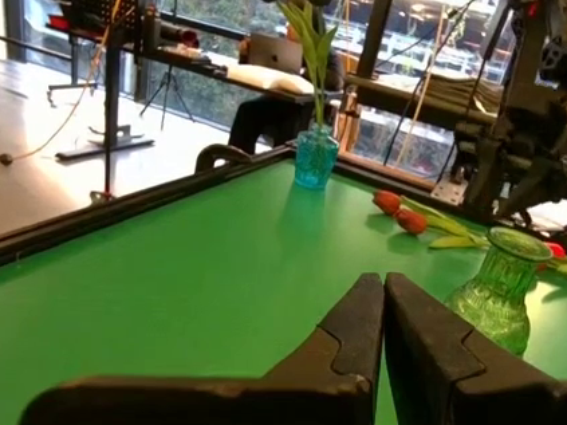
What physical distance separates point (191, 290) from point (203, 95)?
12.725 ft

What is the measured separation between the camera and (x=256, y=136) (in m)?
2.853

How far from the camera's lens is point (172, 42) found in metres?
2.756

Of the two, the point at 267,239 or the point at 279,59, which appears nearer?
the point at 267,239

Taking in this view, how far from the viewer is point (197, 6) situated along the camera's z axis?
12.536ft

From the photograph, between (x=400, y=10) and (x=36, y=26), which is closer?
(x=400, y=10)

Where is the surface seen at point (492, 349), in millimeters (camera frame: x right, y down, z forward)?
(32, 21, 63)

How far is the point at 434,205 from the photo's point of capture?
0.761 meters

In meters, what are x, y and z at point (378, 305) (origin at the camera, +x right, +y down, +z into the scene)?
(0.019, 0.018, 0.083)

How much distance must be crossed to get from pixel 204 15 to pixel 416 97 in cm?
319.6

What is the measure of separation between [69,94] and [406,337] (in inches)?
184.13

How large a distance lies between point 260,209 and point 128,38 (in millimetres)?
2239

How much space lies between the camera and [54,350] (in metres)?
0.331

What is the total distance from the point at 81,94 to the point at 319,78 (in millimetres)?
3725

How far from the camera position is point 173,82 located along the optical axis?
164.63 inches

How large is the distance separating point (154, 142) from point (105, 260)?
3467 millimetres

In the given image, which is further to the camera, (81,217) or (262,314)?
(81,217)

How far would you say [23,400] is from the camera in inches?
11.42

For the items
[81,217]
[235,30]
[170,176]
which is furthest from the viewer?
[235,30]

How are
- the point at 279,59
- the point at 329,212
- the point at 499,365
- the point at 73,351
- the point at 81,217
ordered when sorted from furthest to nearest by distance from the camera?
the point at 279,59 > the point at 329,212 > the point at 81,217 > the point at 73,351 > the point at 499,365

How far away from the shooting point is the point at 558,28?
0.545 metres

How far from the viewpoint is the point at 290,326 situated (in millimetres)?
396

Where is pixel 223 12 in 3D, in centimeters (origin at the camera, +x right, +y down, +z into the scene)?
(-49.0, -166.9, 373.6)
